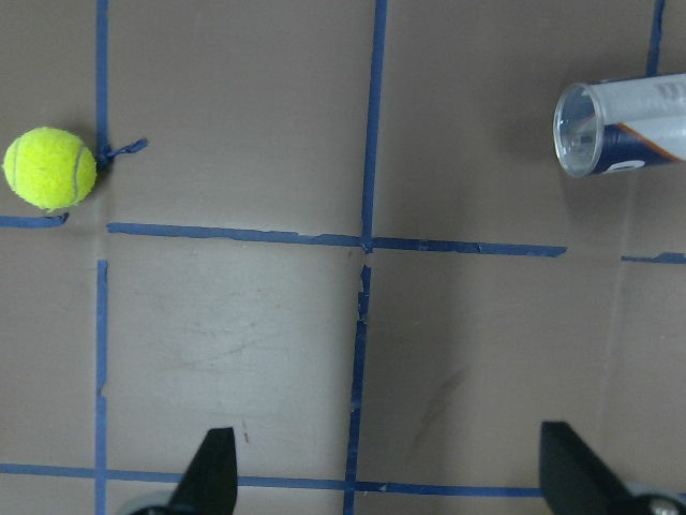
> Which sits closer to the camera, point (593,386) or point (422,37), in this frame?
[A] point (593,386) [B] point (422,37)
B
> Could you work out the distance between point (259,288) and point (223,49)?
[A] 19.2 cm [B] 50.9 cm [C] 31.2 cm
A
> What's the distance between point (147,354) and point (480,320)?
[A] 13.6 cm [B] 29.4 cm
B
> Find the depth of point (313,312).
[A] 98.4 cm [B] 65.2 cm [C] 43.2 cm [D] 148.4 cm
C
